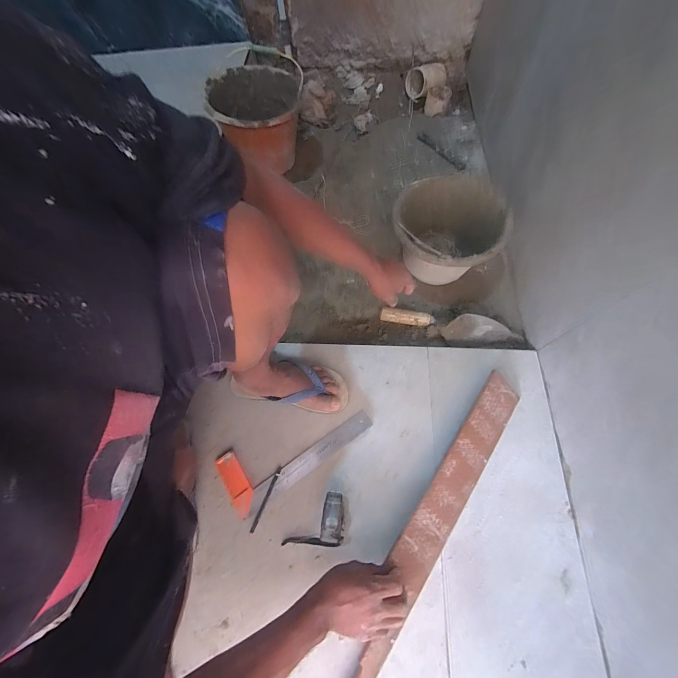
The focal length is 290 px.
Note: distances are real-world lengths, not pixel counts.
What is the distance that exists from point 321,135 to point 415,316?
89.8cm

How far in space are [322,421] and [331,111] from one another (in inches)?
48.85

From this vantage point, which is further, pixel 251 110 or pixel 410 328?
pixel 251 110

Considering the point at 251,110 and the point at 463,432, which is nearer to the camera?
the point at 463,432

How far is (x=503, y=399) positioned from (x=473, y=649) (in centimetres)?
40.8

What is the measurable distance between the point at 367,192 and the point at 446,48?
28.13 inches

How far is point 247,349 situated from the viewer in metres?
0.307

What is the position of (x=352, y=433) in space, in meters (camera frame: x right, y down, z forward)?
(0.028, 0.193, 0.595)

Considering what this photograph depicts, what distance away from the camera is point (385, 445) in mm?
588

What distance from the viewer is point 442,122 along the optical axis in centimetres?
107.7

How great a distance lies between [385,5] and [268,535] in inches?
63.36

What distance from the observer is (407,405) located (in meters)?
0.621

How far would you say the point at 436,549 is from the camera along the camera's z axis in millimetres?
504

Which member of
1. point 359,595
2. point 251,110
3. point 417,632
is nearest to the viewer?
point 359,595

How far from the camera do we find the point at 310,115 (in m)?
1.147

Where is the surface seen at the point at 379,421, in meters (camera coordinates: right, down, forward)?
(0.085, 0.171, 0.609)

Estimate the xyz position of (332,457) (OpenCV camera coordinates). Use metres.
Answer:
(-0.013, 0.236, 0.582)

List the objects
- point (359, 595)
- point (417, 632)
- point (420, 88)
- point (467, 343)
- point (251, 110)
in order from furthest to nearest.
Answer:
point (420, 88) → point (251, 110) → point (467, 343) → point (417, 632) → point (359, 595)

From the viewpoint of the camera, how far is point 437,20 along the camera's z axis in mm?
1023

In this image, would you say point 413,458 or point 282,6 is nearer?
point 413,458

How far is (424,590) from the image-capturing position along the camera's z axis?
493 millimetres

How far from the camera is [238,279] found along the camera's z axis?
0.212 meters

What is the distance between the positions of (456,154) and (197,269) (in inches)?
43.73
